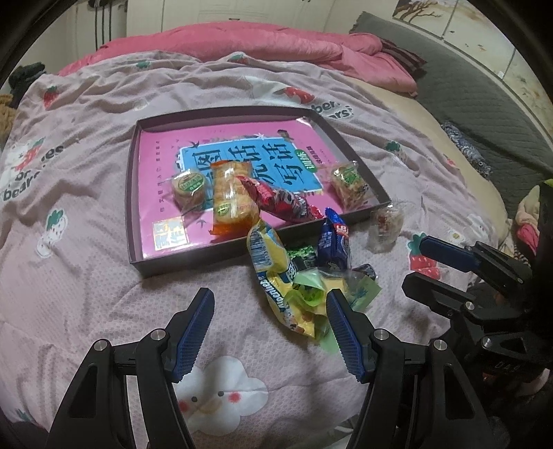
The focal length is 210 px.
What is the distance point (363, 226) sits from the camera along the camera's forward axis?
25.5 centimetres

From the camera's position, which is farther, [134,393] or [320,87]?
[320,87]

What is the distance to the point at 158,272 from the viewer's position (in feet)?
0.544

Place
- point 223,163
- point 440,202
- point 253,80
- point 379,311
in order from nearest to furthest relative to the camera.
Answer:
point 379,311 → point 223,163 → point 440,202 → point 253,80

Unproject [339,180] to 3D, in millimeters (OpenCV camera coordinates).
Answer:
(84, -71, 251)

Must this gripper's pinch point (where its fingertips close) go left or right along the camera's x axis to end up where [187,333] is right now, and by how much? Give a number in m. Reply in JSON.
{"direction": "left", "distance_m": 0.035}

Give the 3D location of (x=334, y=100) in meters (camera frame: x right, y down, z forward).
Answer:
(0.152, -0.333, 0.430)

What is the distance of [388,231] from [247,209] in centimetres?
16.4

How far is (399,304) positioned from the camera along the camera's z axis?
202 mm

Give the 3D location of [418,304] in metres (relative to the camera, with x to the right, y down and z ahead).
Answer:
(0.173, 0.081, 0.201)

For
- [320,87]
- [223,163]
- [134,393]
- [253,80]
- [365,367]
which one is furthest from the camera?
[320,87]

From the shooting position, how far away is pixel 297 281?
15.3 cm

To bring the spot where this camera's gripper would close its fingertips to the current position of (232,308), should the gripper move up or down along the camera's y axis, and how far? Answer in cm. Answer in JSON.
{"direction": "down", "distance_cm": 2.6}

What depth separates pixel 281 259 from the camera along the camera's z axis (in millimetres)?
155

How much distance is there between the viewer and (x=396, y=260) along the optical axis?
23.8cm

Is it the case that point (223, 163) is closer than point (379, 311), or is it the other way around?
point (379, 311)

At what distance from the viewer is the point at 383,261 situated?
0.234m

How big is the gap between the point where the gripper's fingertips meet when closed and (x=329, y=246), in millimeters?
62

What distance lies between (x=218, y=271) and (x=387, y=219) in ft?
0.640

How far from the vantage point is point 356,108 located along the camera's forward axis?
43.6 cm

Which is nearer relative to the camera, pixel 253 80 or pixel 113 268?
pixel 113 268

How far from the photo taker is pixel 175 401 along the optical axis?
4.7cm

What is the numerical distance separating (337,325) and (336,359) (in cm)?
10.4

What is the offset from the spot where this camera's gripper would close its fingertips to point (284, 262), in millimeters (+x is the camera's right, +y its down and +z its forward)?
(9, -16, 27)

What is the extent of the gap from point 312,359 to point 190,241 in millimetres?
156

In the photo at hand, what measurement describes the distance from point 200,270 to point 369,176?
25.4 cm

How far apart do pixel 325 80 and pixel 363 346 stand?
26.39 inches
